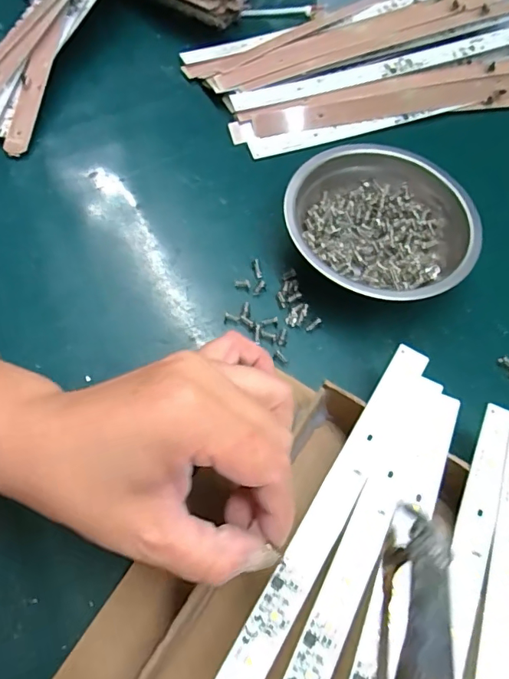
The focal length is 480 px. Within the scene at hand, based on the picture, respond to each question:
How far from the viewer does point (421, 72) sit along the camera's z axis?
1.350ft

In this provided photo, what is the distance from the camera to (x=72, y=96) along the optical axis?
0.396m

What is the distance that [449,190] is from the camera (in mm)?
337

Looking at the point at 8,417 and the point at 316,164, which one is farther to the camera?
the point at 316,164

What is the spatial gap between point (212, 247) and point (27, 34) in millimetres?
237

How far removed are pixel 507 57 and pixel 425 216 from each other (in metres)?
0.206

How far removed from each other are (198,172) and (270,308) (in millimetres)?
132

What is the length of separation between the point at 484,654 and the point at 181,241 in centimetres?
29.1

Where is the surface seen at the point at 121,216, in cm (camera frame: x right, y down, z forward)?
(-9.7, -9.0, 34.7)

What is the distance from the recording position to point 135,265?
13.09 inches

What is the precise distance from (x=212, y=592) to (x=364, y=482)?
9.4 centimetres

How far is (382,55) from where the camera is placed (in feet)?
1.349

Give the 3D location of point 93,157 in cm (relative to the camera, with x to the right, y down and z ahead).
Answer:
(-12.4, -14.0, 36.7)

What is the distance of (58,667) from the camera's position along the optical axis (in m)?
0.224

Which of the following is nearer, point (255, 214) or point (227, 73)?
point (255, 214)

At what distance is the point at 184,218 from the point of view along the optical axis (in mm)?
351

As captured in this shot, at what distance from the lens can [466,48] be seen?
0.418 meters

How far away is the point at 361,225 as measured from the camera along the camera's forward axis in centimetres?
34.8

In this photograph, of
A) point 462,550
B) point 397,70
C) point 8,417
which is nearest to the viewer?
point 8,417

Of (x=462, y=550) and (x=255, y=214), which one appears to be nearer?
(x=462, y=550)

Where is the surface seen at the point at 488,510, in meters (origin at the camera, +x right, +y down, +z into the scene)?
(0.116, 0.084, 0.236)

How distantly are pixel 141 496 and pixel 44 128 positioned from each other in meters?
0.325

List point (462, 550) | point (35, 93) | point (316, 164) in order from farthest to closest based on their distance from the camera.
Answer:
point (35, 93)
point (316, 164)
point (462, 550)
